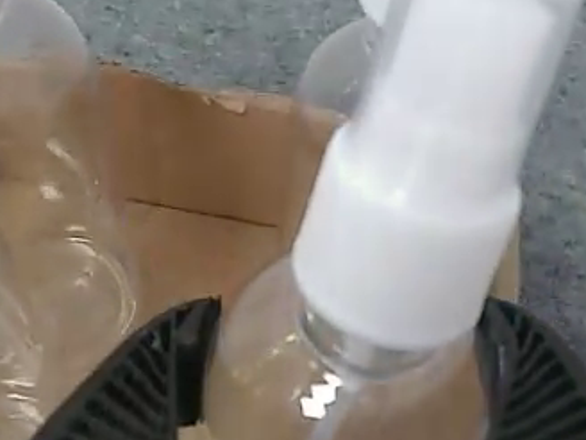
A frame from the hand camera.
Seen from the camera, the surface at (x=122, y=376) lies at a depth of 107 mm.
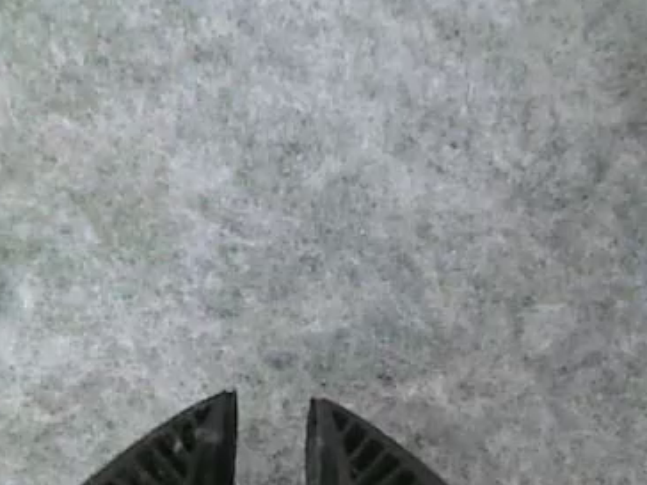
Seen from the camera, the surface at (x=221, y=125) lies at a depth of 144 mm.
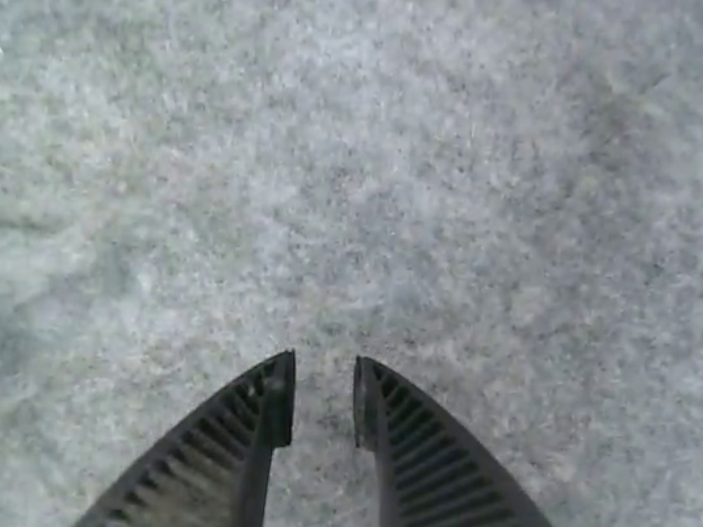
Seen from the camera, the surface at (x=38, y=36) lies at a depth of 142 mm.
